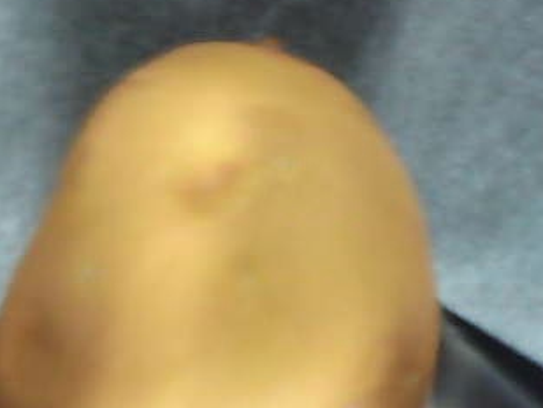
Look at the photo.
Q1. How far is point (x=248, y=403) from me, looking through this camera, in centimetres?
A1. I'd estimate 9.8 cm.

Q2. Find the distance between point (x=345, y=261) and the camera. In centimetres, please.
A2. Estimated at 10.3 cm.

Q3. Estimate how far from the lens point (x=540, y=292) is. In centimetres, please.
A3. The camera is 16.2 cm from point (x=540, y=292).

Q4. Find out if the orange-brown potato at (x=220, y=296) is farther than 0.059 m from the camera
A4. Yes.

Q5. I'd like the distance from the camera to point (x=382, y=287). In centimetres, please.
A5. It's roughly 10.5 cm from the lens.

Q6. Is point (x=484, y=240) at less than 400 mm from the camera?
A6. Yes.

